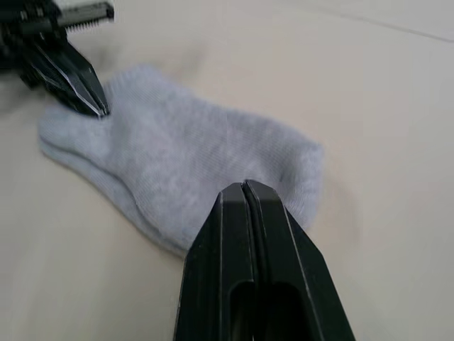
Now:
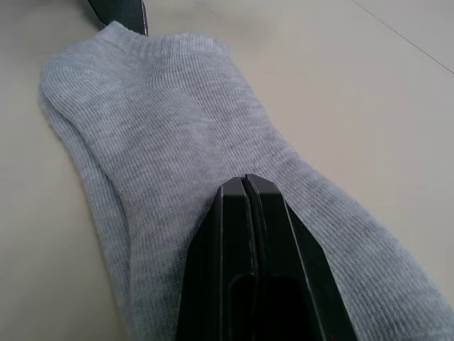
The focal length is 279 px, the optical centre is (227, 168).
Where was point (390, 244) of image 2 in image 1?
[286, 137]
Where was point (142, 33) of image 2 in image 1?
[96, 85]
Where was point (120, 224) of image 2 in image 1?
[128, 199]
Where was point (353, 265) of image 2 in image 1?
[268, 158]
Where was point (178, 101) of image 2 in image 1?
[135, 115]
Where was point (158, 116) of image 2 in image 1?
[126, 129]
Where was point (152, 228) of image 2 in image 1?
[145, 187]
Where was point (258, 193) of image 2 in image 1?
on the gripper
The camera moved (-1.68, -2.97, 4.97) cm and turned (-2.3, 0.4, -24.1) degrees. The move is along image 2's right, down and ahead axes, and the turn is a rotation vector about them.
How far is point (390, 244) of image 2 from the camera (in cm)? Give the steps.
Match in image 1: (286, 137)
Lens distortion: small
Corrected for the turn = (286, 137) rotated by (2.3, -0.4, 24.1) degrees = (294, 153)
Disparity in x = 294 − 390 = -96 px
Pixels from centre = 294 − 227 = 67 px
Depth = (focal length × move right − pixels from centre × move ahead) ÷ disparity = (279 × (-1.68) − 67 × 4.97) ÷ (-96) = (-468.72 − 332.99) ÷ (-96) = -801.71 ÷ (-96) = 8.4 cm
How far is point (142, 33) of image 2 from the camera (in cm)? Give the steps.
Match in image 1: (96, 85)
Lens distortion: small
Corrected for the turn = (96, 85) rotated by (2.3, -0.4, 24.1) degrees = (140, 25)
Disparity in y = 25 − 33 = -8 px, too small to triangulate
Depth ≈ 14.5 cm
